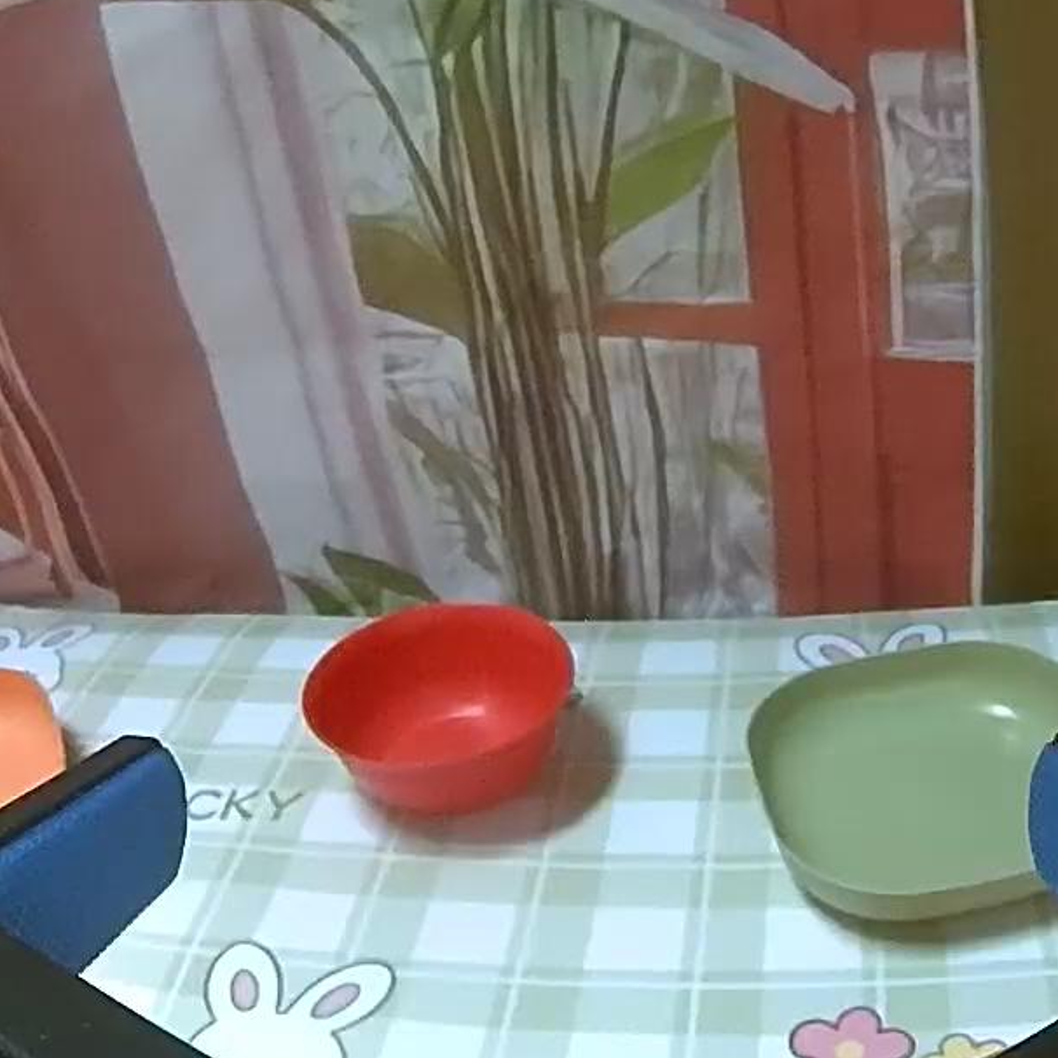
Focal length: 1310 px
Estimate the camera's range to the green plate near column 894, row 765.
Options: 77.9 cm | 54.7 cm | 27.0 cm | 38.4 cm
54.7 cm
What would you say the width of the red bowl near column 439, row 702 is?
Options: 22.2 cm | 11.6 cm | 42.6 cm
11.6 cm
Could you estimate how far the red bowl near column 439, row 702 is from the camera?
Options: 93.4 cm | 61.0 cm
61.0 cm
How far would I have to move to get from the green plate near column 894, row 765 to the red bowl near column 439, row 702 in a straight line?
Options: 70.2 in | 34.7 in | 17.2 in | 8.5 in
8.5 in
